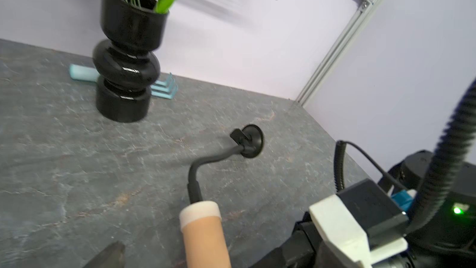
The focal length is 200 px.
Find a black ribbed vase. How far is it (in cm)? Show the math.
Location: (127, 64)
Edges: (118, 121), (134, 6)
Apparent size = sqrt((134 - 118)^2 + (121 - 6)^2) = 116 px
Actual size ≈ 17.5 cm
Distance from the camera = focal length * actual size / apparent size = 200 * 17.5 / 116 = 30.2 cm
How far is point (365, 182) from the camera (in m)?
0.14
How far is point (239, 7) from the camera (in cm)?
55.4
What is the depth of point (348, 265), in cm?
7.2
